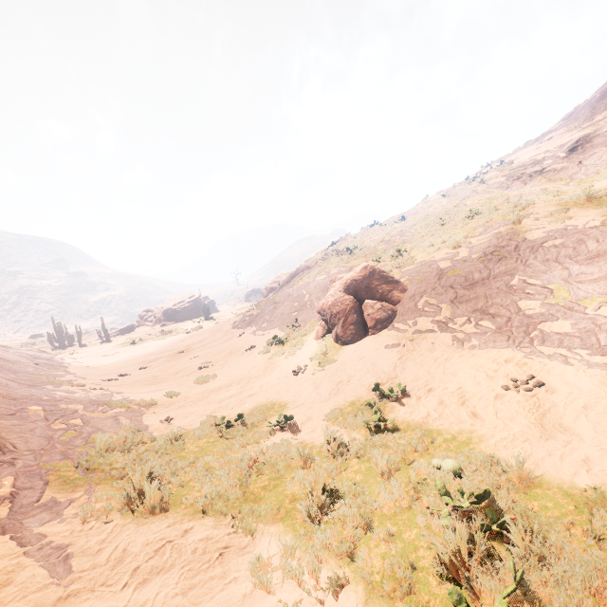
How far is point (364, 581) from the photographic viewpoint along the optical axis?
3.46m

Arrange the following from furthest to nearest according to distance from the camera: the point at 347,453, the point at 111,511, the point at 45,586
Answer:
the point at 347,453
the point at 111,511
the point at 45,586

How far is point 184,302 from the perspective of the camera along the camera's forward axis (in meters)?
58.9

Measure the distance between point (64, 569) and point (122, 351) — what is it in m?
30.4

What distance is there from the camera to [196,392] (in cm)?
1178

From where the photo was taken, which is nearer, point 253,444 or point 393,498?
point 393,498

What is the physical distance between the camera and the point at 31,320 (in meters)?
73.8

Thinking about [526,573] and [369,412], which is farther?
[369,412]

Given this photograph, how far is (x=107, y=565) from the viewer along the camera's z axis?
149 inches

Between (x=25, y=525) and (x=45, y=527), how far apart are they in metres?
0.26

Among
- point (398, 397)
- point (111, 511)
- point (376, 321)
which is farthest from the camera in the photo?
point (376, 321)

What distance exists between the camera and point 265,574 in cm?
351

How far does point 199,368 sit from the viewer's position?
50.8ft

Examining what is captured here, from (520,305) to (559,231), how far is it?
3.31 meters

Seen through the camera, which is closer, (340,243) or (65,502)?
(65,502)

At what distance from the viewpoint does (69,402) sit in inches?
337

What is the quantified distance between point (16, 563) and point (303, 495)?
11.9 ft

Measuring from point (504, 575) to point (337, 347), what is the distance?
8916 mm

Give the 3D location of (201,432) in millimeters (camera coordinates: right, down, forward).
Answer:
(-2535, 3219, 7547)

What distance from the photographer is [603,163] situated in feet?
51.3

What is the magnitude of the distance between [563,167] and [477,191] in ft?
14.3

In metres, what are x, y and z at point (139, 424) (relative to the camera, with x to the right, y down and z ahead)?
(-4.28, 3.17, 7.95)

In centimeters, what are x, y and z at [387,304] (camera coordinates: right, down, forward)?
(332, 6, 1201)
